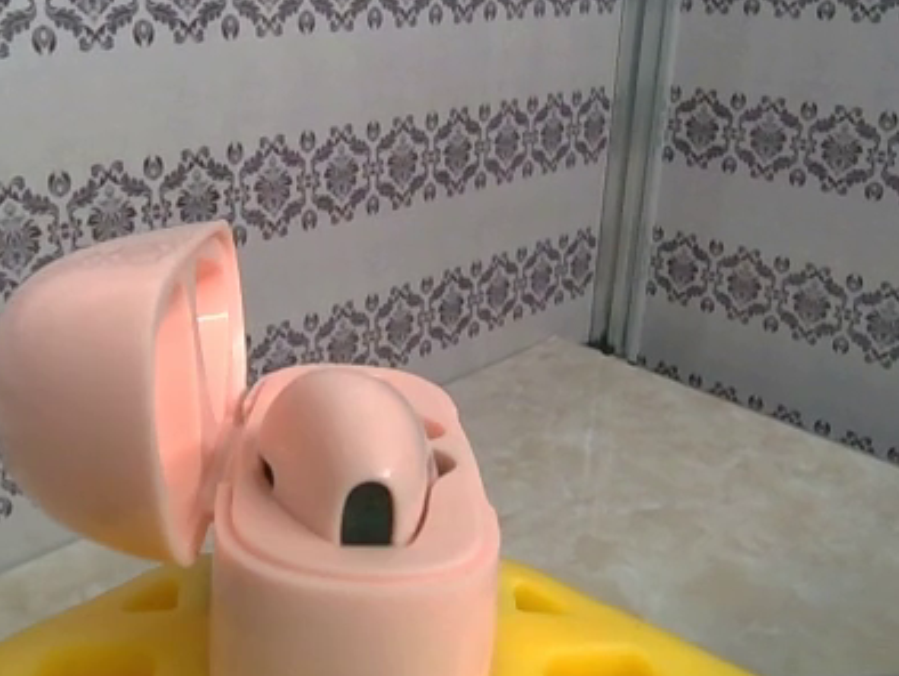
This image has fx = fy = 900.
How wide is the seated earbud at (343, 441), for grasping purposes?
13 millimeters
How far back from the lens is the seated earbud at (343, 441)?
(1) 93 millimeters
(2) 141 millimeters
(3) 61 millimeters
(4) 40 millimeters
3
